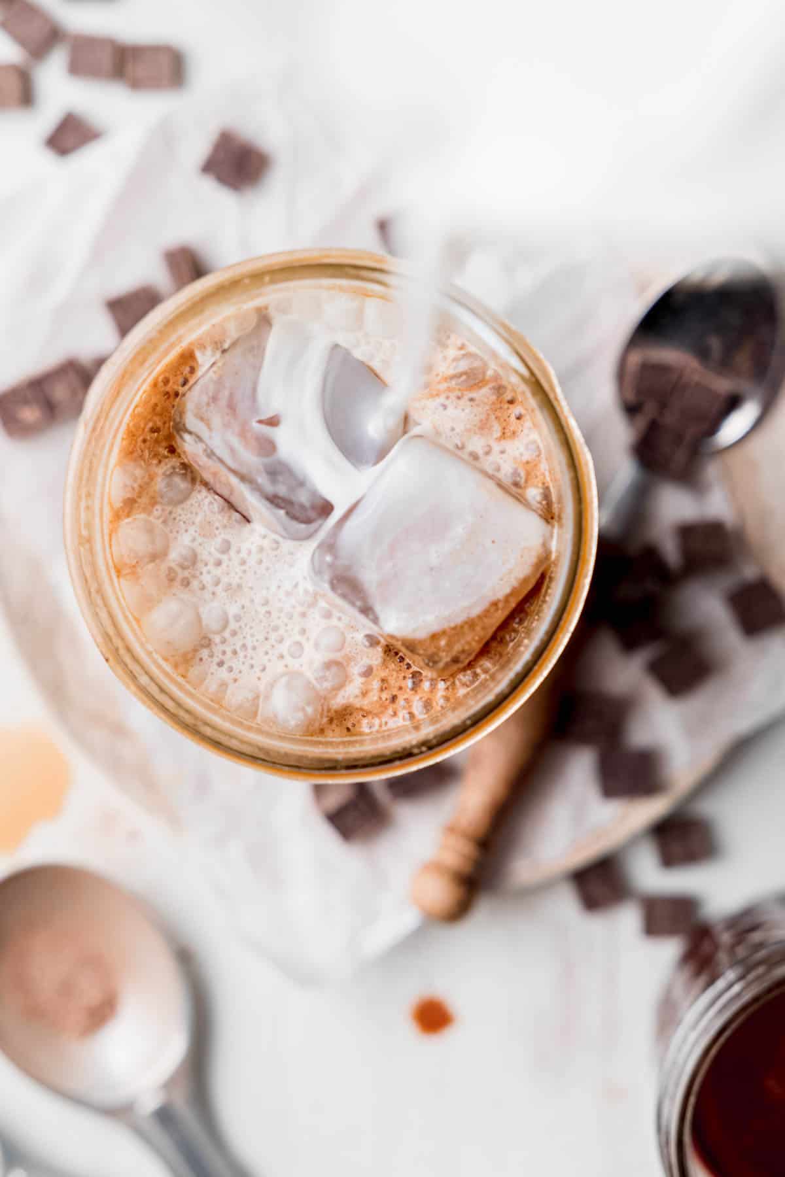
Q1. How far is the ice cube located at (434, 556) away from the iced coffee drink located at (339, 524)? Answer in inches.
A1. Roughly 0.6 in

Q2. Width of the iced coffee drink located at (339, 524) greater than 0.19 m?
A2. Nope

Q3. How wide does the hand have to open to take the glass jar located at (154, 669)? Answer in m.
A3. Roughly 0.082 m

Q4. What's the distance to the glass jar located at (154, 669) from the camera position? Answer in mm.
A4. Roughly 259 mm

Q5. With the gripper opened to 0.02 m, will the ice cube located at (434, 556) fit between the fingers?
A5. Nope

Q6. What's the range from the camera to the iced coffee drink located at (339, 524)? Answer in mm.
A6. Roughly 253 mm

